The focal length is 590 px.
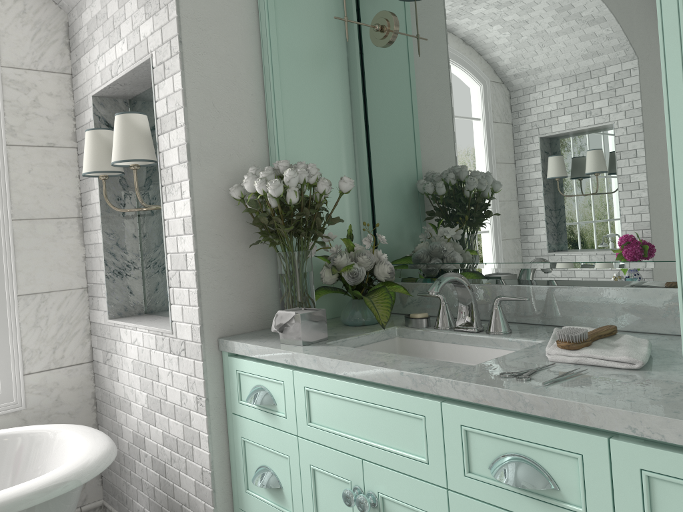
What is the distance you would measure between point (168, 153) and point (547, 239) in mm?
1428

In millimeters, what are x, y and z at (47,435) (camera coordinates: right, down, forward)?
(-1245, 864, 2505)

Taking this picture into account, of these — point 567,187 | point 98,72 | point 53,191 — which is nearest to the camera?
point 567,187

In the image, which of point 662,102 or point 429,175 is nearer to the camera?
point 662,102

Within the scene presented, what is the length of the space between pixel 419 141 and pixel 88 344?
2.00m

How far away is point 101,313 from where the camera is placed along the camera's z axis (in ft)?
9.63

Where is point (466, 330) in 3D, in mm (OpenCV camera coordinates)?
(416, 330, 1965)

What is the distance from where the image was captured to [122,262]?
9.57 ft

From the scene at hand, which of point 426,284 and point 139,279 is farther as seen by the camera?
point 139,279

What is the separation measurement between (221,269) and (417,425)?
41.2 inches

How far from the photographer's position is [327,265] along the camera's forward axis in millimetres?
2279

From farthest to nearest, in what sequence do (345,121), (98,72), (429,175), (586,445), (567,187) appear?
(98,72) > (345,121) > (429,175) > (567,187) > (586,445)

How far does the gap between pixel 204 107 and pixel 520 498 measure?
1.67 meters

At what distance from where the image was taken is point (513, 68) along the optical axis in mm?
2029

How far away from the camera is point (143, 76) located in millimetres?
2594

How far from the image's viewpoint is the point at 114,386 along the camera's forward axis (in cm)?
286

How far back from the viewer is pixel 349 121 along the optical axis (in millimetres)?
2623

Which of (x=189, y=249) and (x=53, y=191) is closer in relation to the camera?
(x=189, y=249)

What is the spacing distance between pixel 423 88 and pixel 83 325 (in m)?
2.09

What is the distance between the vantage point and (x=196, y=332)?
7.17ft

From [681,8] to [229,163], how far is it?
5.13 feet

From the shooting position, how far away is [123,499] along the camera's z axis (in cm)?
286

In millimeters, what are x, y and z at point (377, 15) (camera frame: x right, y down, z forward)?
(150, -907, 2480)
